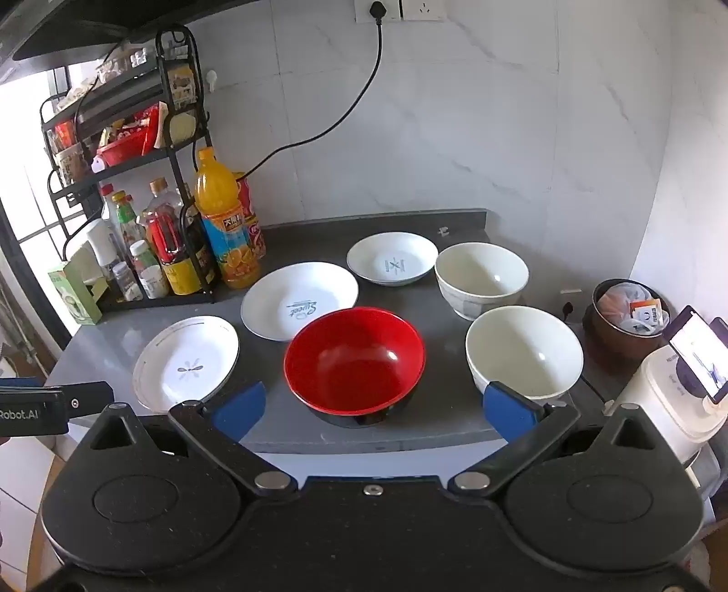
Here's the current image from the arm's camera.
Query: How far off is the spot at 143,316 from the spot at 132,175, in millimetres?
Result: 357 mm
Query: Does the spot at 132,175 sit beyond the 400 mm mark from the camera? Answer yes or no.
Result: yes
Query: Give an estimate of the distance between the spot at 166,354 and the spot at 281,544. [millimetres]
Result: 576 mm
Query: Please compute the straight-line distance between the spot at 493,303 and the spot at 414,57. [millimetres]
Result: 488 mm
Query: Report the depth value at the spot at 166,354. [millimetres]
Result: 500 mm
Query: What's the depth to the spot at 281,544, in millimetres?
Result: 40 mm
